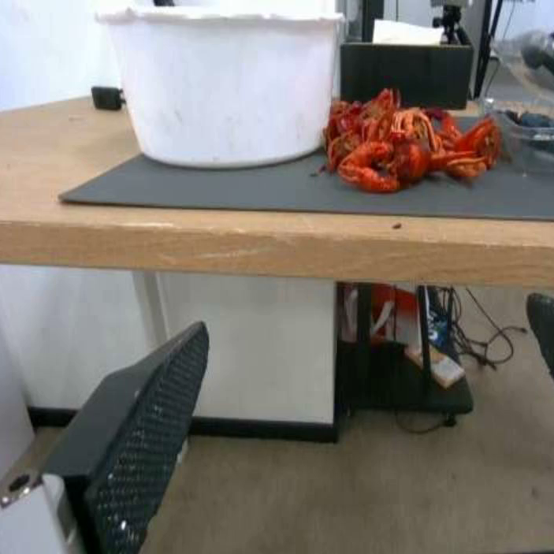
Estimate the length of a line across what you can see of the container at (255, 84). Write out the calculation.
True size ≈ 18.1 cm
Edges: (123, 84), (332, 84)
Size in pixels = 332 - 123 = 209 px
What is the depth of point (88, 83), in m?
0.819
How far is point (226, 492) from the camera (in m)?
1.028
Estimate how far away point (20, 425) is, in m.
1.120
